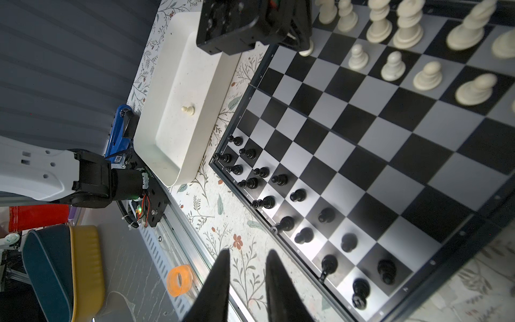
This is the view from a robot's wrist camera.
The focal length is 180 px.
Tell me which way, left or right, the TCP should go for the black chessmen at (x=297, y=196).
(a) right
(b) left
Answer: a
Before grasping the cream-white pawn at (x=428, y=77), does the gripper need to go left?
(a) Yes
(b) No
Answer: b
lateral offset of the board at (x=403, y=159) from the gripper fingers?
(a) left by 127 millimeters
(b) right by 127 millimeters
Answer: b
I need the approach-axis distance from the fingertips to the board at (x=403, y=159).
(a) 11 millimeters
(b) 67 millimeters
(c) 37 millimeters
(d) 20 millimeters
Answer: b
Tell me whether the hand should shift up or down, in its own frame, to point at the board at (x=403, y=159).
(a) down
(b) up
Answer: b
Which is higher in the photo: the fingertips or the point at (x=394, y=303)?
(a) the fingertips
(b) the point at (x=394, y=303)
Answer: a
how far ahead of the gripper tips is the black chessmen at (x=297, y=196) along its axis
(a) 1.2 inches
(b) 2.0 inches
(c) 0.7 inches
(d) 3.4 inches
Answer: d
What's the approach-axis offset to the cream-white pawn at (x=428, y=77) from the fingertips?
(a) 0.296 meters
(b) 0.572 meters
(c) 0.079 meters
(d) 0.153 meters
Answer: c
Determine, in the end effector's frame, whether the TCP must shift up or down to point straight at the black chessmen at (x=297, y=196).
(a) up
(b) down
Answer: b
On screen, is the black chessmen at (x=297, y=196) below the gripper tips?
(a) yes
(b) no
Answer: b
